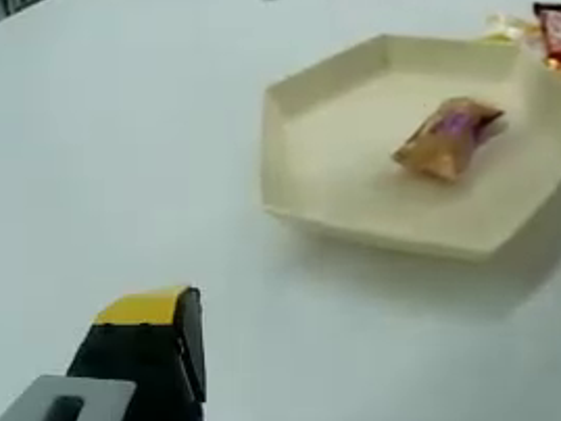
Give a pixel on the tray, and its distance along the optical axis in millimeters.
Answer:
(303,157), 287 millimeters

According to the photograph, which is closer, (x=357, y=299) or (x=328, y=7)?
(x=357, y=299)

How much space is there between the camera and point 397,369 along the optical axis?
0.595ft

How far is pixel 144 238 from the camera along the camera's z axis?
27.6 cm

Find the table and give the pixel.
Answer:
(49, 153)

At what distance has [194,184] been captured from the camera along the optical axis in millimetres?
302

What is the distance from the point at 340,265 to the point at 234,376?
0.264 feet

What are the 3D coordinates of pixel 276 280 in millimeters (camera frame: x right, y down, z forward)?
(-4, 36, 232)

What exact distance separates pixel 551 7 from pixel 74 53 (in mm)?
610

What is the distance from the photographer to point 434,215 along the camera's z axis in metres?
0.228

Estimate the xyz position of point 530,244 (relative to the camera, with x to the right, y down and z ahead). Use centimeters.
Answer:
(12.6, 2.2, 20.2)

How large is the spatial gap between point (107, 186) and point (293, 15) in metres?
0.298

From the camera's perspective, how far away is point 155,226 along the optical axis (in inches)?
11.09

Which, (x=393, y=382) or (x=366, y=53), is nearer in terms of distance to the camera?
(x=393, y=382)

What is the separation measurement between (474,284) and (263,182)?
0.118 metres

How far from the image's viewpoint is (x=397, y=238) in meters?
0.201

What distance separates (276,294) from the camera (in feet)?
0.742

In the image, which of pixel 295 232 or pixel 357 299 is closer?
pixel 357 299

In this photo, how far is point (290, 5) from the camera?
506 mm
